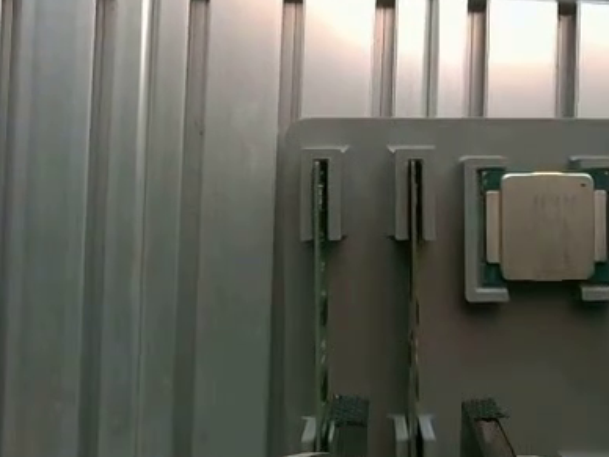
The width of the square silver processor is 37 millimeters.
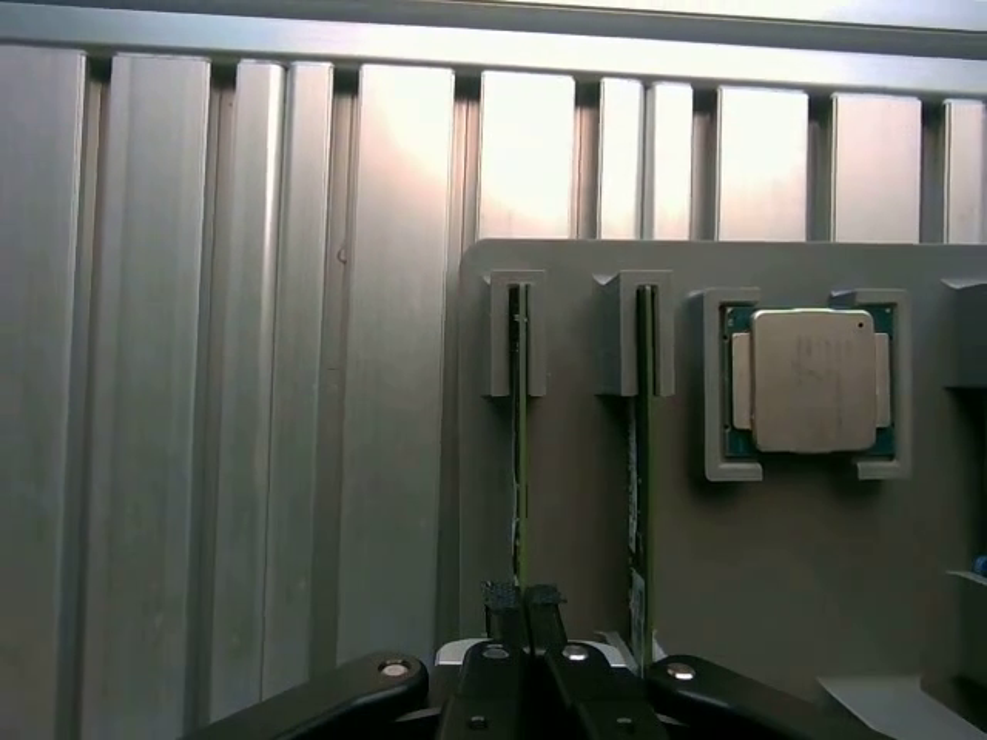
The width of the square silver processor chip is 38 millimeters.
